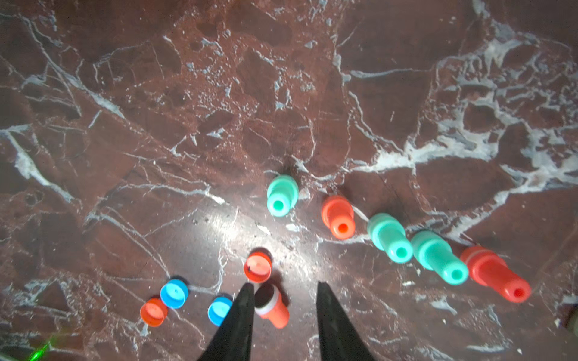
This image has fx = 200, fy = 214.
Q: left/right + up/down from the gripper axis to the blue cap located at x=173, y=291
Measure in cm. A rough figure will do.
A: Left 12 cm and down 11 cm
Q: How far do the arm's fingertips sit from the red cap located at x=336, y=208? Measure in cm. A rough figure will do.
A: About 8 cm
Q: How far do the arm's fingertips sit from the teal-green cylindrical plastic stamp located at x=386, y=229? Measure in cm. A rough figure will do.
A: About 10 cm
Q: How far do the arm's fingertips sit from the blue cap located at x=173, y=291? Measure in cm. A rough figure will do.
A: About 18 cm
